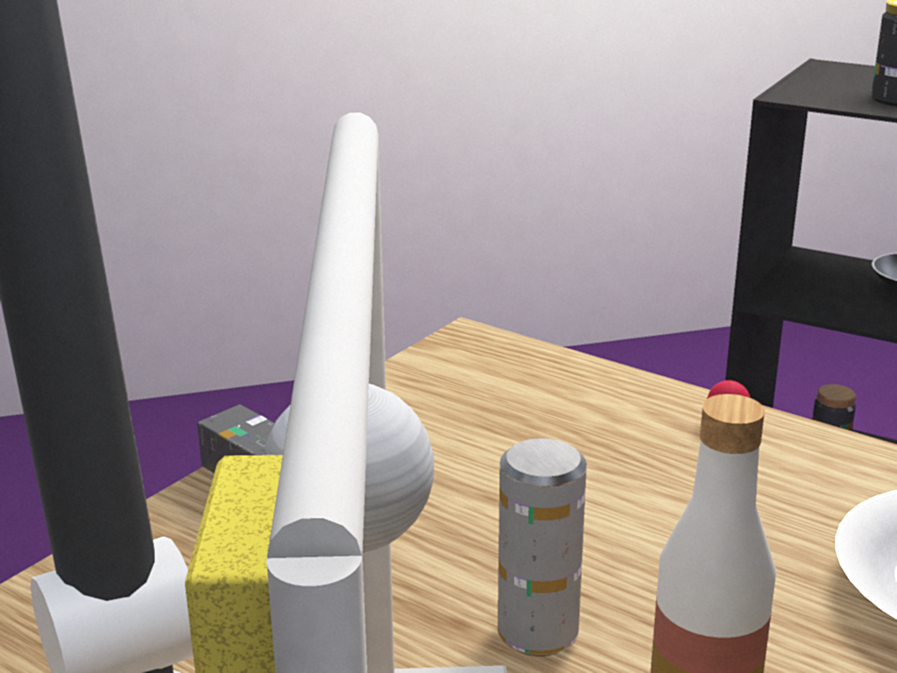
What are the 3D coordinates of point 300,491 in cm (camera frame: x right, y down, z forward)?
(-3.6, 3.7, 30.3)

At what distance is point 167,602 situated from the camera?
65.8 centimetres

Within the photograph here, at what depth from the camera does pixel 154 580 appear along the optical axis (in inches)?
26.00

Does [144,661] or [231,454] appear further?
[231,454]

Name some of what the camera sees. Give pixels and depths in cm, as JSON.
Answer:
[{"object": "can", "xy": [540, 546], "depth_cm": 76.2}]

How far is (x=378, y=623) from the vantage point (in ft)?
2.39

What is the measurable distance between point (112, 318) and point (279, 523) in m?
0.37

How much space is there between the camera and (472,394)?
1125 mm

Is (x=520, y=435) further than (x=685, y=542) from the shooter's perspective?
Yes

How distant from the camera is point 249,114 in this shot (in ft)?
9.14

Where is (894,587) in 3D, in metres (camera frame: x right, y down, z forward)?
(0.304, 0.171, 0.856)

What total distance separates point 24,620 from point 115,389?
28.7 centimetres

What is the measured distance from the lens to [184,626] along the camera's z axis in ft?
2.17

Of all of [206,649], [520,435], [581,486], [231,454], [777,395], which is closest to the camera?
[206,649]

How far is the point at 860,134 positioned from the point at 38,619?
292.0cm

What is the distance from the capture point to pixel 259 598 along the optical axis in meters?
0.31

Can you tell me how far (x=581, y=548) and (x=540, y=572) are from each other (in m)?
0.03

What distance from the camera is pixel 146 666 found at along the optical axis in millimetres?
662
